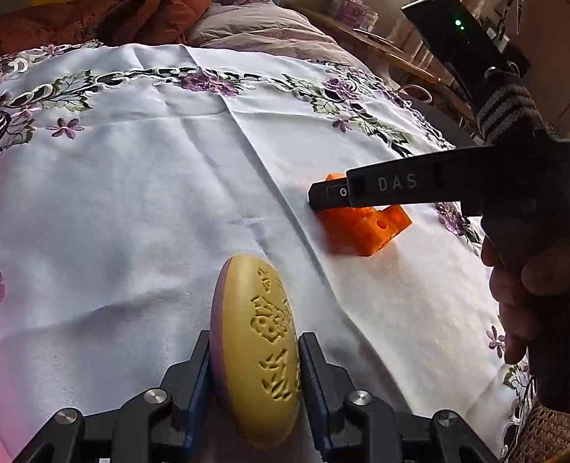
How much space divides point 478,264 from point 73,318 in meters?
0.322

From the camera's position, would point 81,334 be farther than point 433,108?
No

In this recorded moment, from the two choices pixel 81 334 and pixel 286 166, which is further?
pixel 286 166

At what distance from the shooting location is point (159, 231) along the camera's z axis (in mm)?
145

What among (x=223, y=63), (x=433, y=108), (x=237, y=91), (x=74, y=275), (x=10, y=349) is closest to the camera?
(x=10, y=349)

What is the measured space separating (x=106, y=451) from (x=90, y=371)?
4.7 centimetres

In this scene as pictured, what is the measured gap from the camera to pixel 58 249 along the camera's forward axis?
115 mm

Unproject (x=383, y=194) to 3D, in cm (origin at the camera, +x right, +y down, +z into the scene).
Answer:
(4.2, -1.6, 12.3)

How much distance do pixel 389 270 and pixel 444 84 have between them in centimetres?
173.1

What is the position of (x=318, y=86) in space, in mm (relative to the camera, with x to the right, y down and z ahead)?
(48, -194, 368)

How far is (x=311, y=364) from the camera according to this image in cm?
9.4

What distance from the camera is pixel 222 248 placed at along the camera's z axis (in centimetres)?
15.3

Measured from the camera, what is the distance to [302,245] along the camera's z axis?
177mm

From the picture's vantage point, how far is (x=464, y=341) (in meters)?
0.179

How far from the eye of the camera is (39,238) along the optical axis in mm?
113

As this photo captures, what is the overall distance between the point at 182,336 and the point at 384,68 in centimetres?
116.3

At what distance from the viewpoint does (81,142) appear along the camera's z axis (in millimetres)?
162

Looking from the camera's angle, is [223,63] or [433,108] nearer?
[223,63]

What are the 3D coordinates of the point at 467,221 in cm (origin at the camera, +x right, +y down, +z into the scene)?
(21.0, -1.6, 30.0)

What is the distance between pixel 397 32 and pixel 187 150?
161.1 centimetres

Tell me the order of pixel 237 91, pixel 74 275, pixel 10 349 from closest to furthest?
pixel 10 349
pixel 74 275
pixel 237 91

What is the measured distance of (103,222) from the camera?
13.4cm

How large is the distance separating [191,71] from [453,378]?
0.360 m
